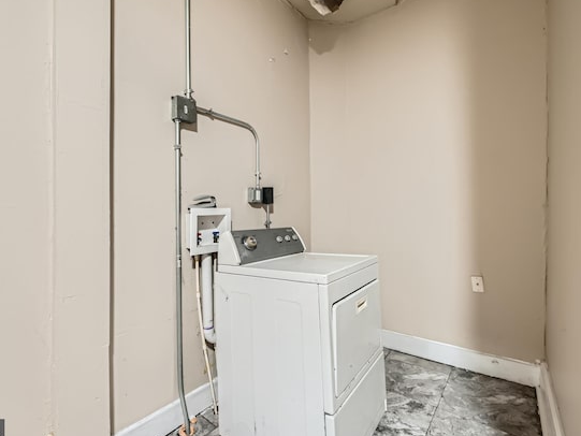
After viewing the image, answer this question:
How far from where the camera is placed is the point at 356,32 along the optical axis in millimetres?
2350

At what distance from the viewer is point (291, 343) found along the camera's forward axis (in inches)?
43.4

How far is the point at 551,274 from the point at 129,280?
204 centimetres

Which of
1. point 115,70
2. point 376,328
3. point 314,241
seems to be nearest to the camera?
point 115,70

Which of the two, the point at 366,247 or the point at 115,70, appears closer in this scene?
the point at 115,70

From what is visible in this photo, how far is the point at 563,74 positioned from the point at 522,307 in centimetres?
125

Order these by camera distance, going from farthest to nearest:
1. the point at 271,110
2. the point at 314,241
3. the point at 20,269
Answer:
the point at 314,241, the point at 271,110, the point at 20,269

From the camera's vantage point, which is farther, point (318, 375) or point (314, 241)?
point (314, 241)

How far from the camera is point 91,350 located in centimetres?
104

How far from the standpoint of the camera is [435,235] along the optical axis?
2046mm

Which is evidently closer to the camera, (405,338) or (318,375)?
(318,375)

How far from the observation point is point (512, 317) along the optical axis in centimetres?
182

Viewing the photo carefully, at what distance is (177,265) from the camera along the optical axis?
1353 millimetres

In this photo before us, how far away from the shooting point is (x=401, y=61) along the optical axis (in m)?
2.16

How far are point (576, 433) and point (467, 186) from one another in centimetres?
132

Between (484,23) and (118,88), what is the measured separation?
2154 mm

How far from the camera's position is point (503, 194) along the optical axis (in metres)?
1.83

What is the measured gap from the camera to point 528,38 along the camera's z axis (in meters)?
1.75

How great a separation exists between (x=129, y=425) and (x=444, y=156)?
2268 millimetres

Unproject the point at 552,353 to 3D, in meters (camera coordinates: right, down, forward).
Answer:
(1.26, 0.66, 1.50)

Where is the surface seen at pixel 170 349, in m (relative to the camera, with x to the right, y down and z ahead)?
(-0.57, 0.62, 1.34)

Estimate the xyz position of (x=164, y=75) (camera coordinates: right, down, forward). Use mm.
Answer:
(-599, -675, 1341)

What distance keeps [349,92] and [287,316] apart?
6.38 ft
